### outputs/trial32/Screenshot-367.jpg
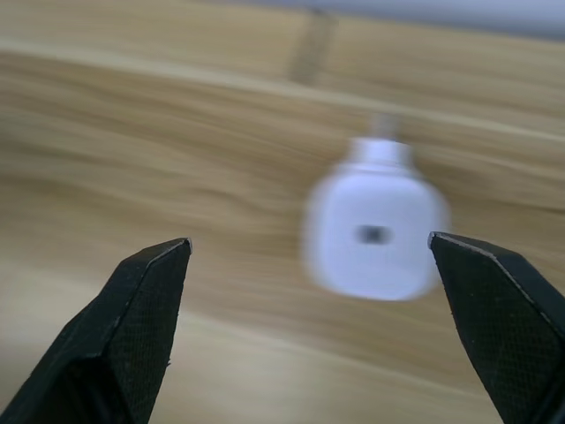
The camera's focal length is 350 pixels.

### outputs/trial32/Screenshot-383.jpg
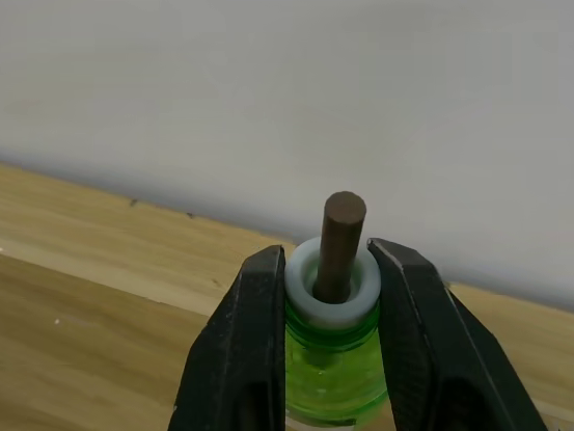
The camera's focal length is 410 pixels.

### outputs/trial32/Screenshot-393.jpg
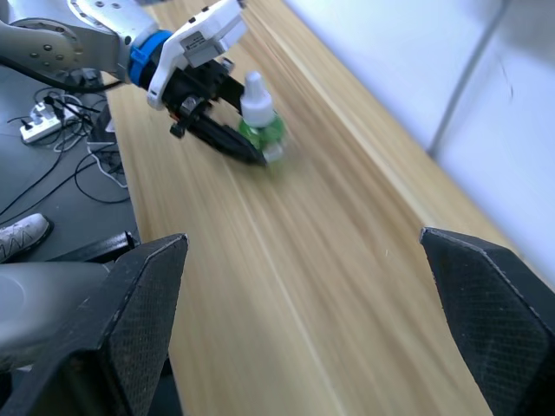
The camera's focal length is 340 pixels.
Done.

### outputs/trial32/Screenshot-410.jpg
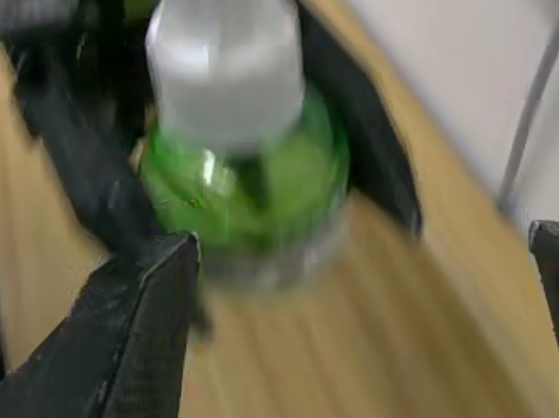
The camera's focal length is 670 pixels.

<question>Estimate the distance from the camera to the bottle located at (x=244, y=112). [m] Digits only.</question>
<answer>0.109</answer>
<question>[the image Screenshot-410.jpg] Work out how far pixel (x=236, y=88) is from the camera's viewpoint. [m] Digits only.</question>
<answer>0.105</answer>
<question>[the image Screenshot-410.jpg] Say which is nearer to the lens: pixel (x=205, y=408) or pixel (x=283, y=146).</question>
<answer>pixel (x=283, y=146)</answer>
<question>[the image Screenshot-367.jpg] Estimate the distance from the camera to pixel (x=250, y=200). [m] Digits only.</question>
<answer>0.191</answer>
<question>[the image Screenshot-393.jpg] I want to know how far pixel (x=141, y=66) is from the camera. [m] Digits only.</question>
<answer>0.270</answer>
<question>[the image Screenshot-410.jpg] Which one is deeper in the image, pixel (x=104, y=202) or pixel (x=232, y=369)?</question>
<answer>pixel (x=232, y=369)</answer>
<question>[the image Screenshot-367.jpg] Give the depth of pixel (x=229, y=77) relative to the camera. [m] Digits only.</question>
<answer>0.207</answer>
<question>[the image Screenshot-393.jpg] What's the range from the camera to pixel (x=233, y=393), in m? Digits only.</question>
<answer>0.223</answer>
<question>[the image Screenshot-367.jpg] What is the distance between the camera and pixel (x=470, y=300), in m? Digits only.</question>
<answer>0.082</answer>
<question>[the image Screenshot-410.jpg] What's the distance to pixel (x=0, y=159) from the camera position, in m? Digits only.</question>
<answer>0.441</answer>
